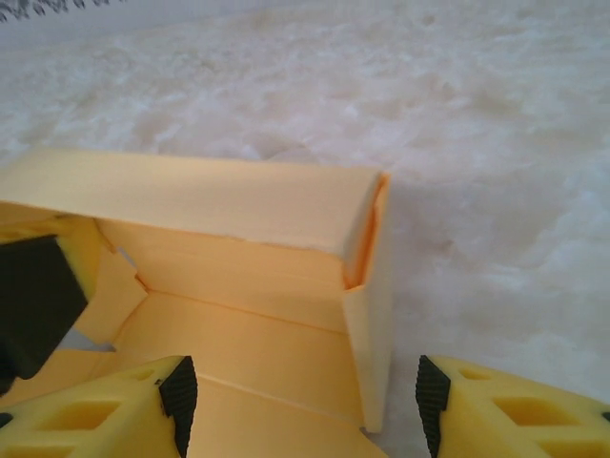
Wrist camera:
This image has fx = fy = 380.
1. In a straight line, how far is the cream cardboard box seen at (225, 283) from the fingertips? No need to be exact. Write numbers in words.
ten centimetres
